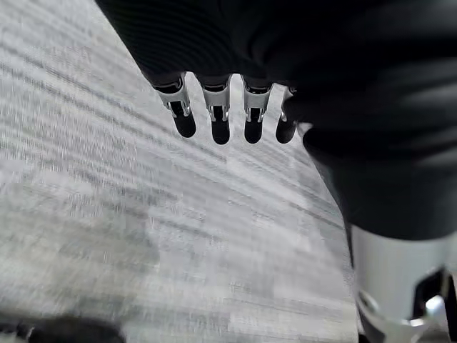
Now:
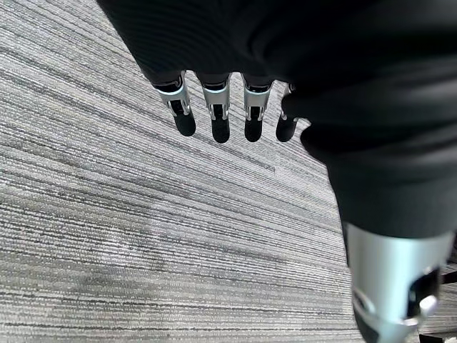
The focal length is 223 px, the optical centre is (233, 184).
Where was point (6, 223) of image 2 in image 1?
out of view
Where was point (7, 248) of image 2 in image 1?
out of view
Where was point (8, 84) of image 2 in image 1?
out of view
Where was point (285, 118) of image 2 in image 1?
on the gripper
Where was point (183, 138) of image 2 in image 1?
[134, 121]
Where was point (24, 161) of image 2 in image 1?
out of view
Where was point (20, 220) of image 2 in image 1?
out of view
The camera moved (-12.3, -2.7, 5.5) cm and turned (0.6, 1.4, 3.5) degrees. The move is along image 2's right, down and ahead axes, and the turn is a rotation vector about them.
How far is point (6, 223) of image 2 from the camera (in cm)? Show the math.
Match in image 1: out of view, so can't triangulate
Depth: about 22.3 cm
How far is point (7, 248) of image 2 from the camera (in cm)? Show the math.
Match in image 1: out of view, so can't triangulate
Depth: about 21.8 cm
